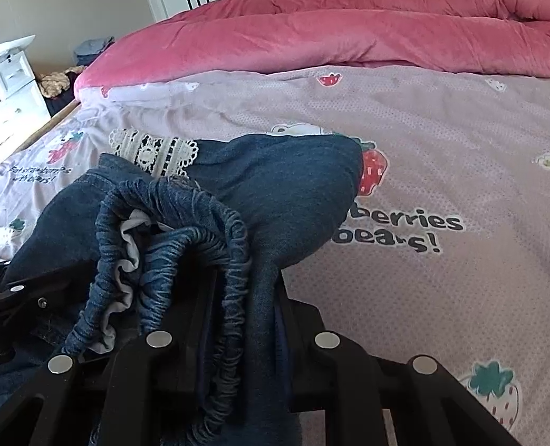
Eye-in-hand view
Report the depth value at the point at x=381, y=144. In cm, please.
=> approx. 36.1 centimetres
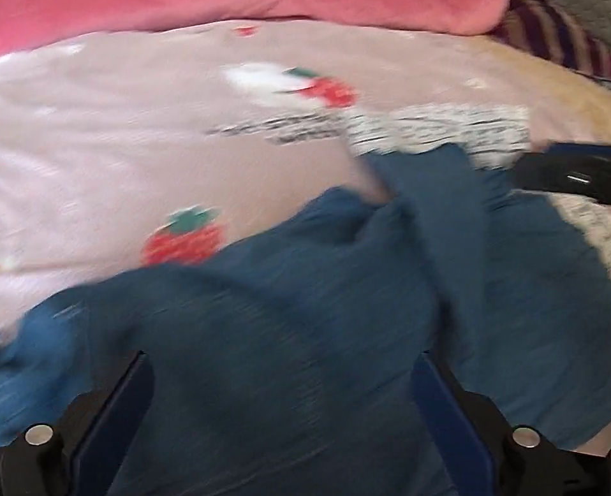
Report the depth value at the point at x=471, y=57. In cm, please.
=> approx. 61.7 centimetres
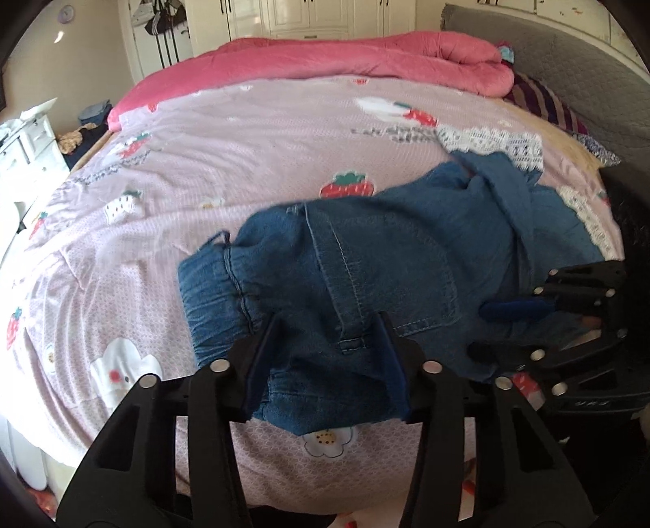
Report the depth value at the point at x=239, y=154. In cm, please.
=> approx. 30.9 centimetres
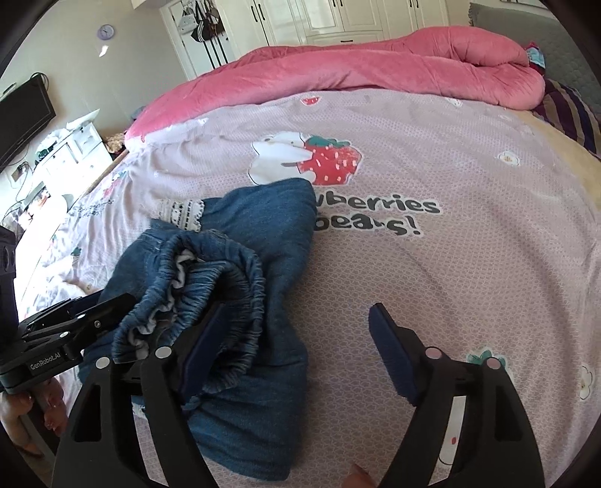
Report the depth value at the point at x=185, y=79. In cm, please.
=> approx. 233.2 centimetres
